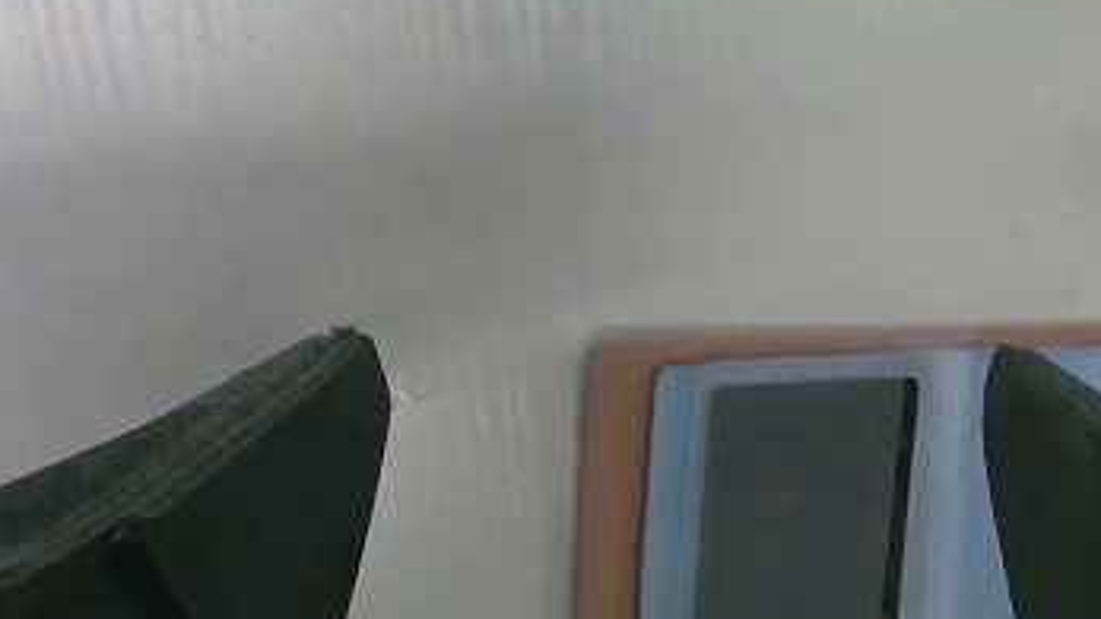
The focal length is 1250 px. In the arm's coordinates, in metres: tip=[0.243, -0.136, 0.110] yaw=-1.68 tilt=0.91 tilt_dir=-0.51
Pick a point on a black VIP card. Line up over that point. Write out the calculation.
Black VIP card: at (807, 458)
Spot straight below the gripper: (463, 268)
Gap right in the picture ≈ 0.076 m
Gap up in the picture ≈ -0.045 m
Picture right, in the arm's axes = (cos(yaw), sin(yaw)) = (cos(-1.68), sin(-1.68)) = (-0.109, -0.994)
Picture up, in the arm's axes = (-sin(yaw), cos(yaw)) = (0.994, -0.109)
Move = gap right × picture right + gap up × picture up = 0.076 × (-0.109, -0.994) + (-0.045) × (0.994, -0.109) = (-0.053, -0.071) m
Target = tip + move = (0.243, -0.136) + (-0.053, -0.071) = (0.190, -0.207) m
Length of the move = √((-0.053)² + (-0.071)²) = 0.089 m
Lined up before moving (within 0.02 m)? 0.089 ≥ 0.02, so no
